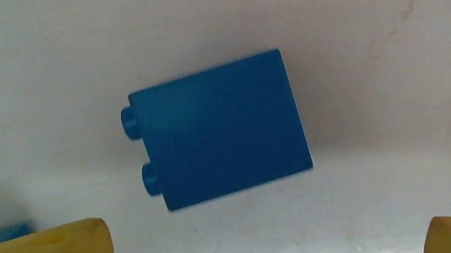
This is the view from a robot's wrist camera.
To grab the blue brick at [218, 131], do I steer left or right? left
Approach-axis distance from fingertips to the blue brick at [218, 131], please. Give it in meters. 0.010
